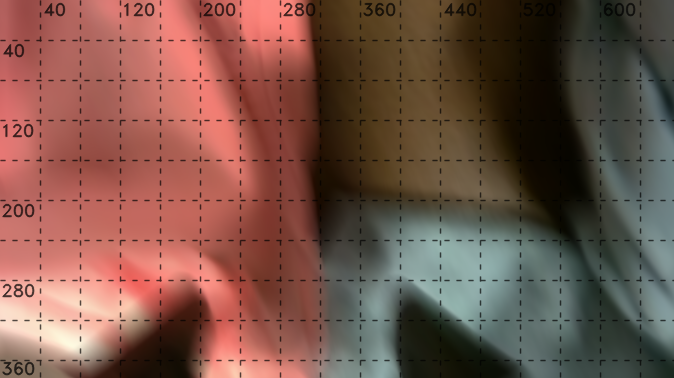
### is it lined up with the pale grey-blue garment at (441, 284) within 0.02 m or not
No.

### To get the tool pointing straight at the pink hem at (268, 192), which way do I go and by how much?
0.008 m left; 0.020 m up.

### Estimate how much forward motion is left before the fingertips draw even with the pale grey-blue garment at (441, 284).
0.012 m.

